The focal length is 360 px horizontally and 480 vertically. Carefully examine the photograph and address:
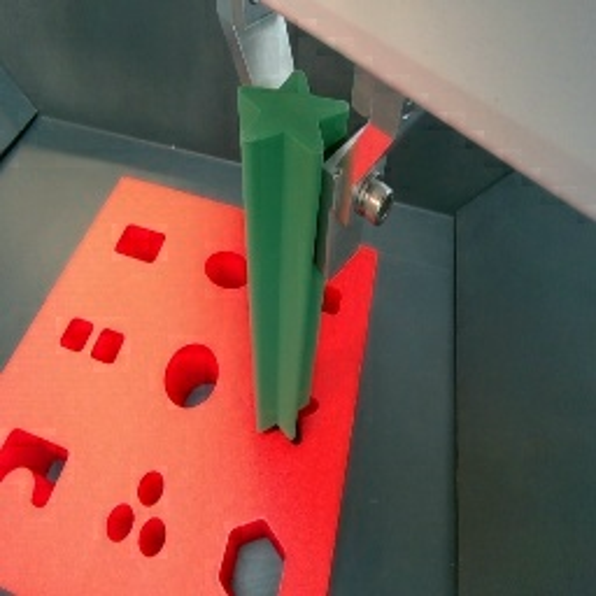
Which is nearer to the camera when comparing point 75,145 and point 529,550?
point 529,550

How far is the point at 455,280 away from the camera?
1.117 ft

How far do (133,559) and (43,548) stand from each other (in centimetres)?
5.0

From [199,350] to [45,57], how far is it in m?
0.34

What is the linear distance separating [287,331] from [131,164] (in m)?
0.32

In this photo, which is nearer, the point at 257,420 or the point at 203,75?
the point at 257,420

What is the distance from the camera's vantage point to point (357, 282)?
0.906ft

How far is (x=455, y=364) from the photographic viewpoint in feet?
1.00

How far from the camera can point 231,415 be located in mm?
230

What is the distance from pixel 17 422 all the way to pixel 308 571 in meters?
0.19

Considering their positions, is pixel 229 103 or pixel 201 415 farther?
pixel 229 103

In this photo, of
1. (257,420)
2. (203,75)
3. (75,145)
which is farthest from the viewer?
(75,145)

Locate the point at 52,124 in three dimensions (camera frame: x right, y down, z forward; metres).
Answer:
(-0.283, -0.154, 0.426)

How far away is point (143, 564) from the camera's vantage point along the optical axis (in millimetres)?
193

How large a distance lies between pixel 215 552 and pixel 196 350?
3.92 inches

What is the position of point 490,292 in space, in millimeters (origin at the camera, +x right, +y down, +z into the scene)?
(166, -4, 302)

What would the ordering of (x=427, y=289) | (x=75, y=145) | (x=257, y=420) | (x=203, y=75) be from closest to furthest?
1. (x=257, y=420)
2. (x=427, y=289)
3. (x=203, y=75)
4. (x=75, y=145)

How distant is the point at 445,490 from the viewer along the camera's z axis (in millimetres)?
260

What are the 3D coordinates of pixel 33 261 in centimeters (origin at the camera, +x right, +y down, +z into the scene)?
(-24.3, -2.5, 33.9)

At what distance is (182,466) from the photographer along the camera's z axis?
0.21 m

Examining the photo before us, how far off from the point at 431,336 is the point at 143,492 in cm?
24.0

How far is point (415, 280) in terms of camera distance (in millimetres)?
339

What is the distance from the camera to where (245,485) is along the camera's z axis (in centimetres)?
21.2
